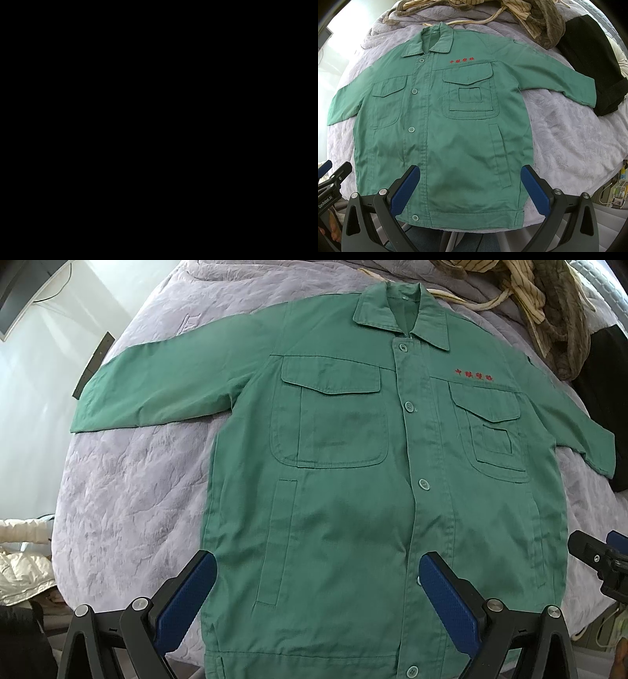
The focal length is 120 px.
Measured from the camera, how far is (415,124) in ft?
0.903

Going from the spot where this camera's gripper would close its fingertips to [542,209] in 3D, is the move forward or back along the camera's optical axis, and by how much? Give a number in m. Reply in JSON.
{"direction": "back", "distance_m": 0.070}

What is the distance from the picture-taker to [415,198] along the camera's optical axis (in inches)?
9.01

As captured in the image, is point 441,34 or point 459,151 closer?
point 459,151

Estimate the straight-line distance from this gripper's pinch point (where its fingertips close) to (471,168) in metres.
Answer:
0.118

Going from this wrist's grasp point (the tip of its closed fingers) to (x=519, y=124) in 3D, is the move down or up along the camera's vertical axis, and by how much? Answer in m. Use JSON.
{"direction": "up", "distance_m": 0.051}

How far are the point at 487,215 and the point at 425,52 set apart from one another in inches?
20.07

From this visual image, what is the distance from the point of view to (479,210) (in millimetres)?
216

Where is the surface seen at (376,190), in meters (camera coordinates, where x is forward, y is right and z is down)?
(0.229, -0.269, 0.171)

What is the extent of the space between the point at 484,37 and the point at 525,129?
33.0cm

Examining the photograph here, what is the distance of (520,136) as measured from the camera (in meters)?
0.237

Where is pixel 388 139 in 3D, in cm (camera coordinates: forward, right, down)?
(26.1, -21.5, 2.2)

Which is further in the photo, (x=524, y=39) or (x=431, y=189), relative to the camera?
(x=524, y=39)

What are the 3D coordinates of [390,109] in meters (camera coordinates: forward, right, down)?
(0.284, -0.231, -0.063)

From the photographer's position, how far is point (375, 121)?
27.6 centimetres

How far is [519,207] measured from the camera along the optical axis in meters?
0.210

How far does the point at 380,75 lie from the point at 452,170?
41.5 centimetres

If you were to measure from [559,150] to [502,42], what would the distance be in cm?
37.7

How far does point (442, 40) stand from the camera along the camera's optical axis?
0.325m

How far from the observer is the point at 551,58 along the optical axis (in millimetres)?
302

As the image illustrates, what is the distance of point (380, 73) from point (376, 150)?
0.925 feet

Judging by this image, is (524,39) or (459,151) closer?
(459,151)

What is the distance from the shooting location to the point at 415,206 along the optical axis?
0.222m

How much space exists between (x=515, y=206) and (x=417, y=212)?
232mm

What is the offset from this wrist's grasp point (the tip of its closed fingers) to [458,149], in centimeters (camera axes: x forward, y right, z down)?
(12.4, -2.6, 0.2)
